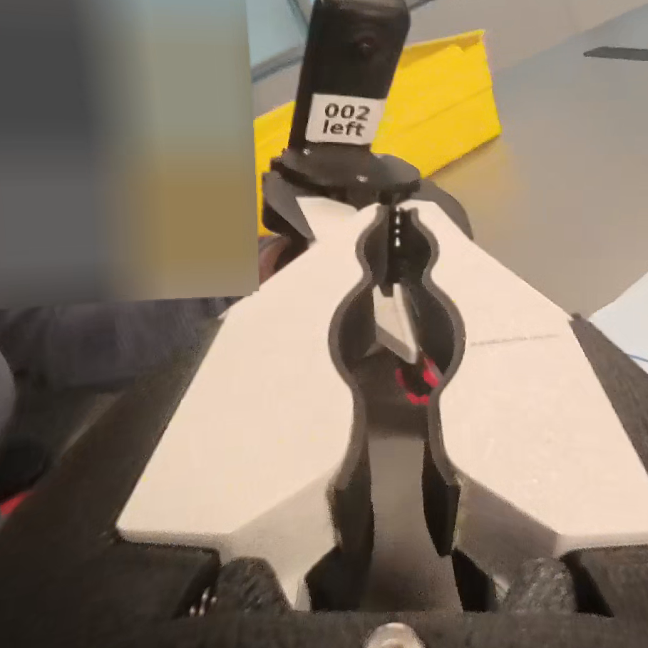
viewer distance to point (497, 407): 8 cm
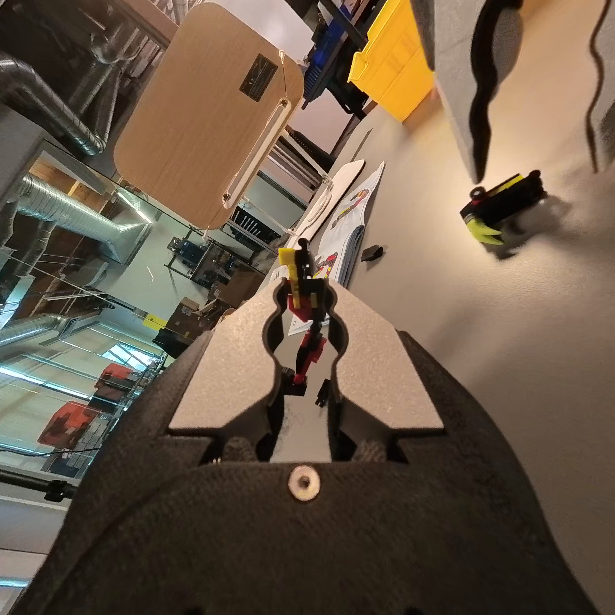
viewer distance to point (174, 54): 45 cm
